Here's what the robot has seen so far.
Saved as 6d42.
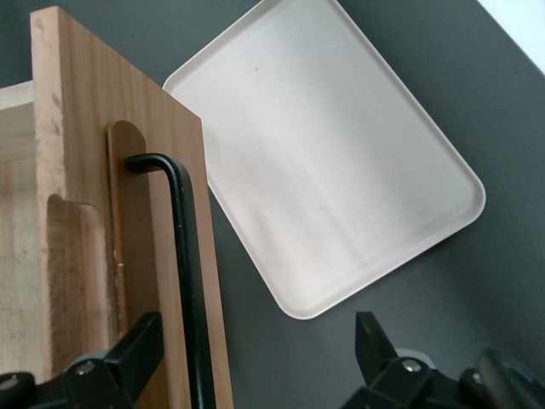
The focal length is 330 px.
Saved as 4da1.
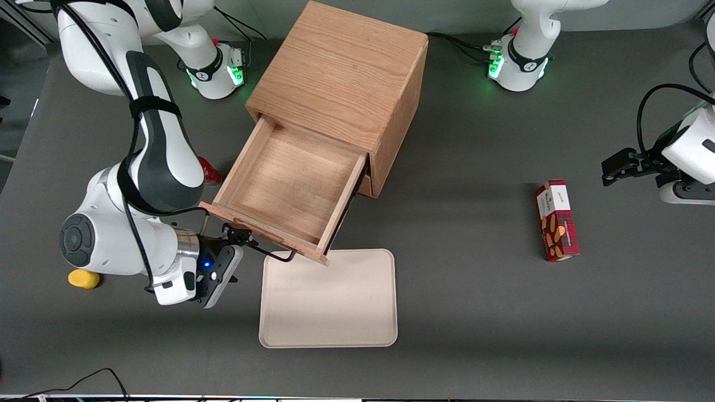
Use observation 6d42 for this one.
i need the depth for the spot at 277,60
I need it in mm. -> about 439 mm
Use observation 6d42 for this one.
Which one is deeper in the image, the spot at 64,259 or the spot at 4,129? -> the spot at 4,129
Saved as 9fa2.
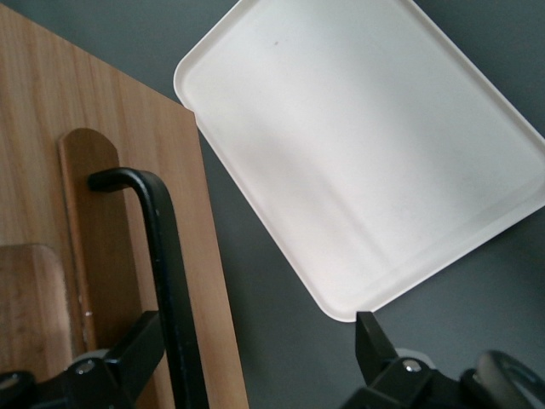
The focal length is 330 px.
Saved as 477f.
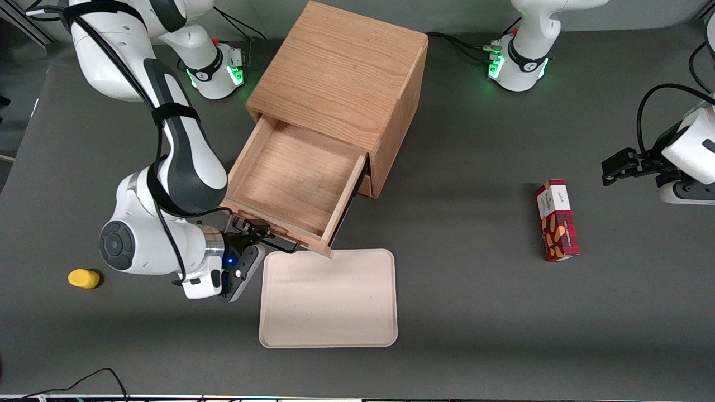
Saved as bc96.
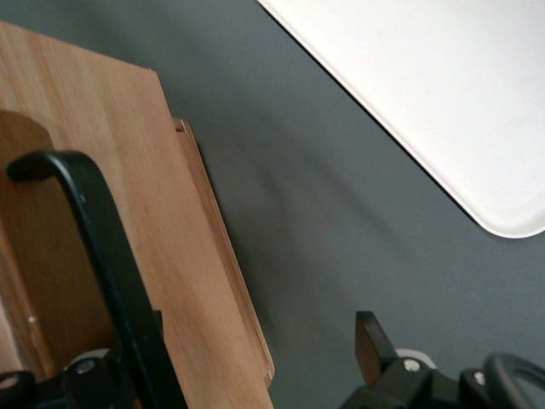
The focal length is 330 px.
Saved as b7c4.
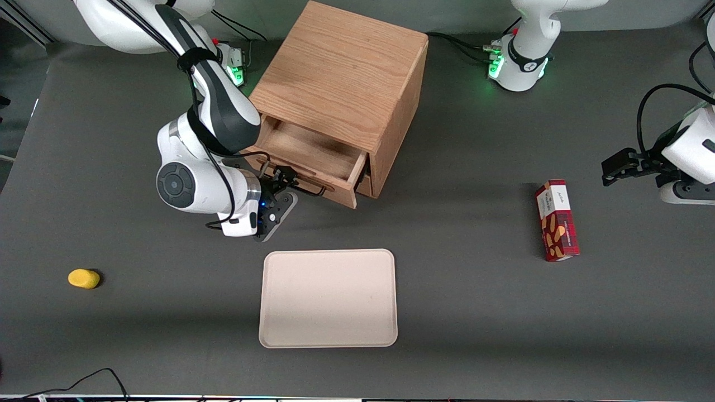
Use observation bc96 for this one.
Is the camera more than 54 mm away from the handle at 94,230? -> yes
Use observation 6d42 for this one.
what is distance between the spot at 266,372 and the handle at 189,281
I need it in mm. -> about 313 mm
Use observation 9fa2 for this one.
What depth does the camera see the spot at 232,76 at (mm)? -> about 411 mm
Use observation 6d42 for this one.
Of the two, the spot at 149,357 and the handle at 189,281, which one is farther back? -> the handle at 189,281
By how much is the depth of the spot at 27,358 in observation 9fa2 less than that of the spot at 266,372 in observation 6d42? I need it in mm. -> 290 mm
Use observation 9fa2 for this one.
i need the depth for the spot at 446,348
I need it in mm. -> about 331 mm
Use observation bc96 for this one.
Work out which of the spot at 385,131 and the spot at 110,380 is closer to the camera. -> the spot at 110,380
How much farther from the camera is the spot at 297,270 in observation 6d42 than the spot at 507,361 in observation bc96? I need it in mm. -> 314 mm
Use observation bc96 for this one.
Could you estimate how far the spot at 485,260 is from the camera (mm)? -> about 309 mm
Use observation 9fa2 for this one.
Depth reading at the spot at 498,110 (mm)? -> about 318 mm
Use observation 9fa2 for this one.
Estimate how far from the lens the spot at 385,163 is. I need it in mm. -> about 352 mm
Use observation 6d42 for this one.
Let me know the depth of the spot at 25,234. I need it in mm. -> about 256 mm
